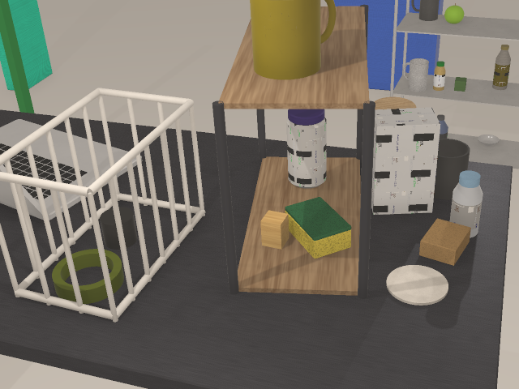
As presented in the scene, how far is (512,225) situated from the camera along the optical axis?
8.040ft

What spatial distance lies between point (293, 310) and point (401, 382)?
0.603 feet

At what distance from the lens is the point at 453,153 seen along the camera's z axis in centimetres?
120.2

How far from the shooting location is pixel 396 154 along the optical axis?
1.091m

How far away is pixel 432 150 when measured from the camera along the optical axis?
108.7cm

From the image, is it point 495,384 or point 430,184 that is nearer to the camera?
point 495,384

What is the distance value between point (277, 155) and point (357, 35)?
36.4 cm

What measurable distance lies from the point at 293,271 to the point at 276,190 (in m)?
0.231

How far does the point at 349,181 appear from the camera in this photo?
1.232 m

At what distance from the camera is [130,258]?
1.079 meters

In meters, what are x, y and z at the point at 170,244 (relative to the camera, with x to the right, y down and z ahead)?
(-0.137, 0.077, 1.085)

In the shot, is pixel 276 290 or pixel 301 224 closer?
pixel 276 290

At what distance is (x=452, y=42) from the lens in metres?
4.034

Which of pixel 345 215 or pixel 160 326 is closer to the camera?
pixel 160 326

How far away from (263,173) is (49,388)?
3.364 ft

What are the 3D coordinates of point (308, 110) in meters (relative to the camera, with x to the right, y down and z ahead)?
(0.081, -0.139, 1.167)

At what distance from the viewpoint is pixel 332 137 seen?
3.092 m
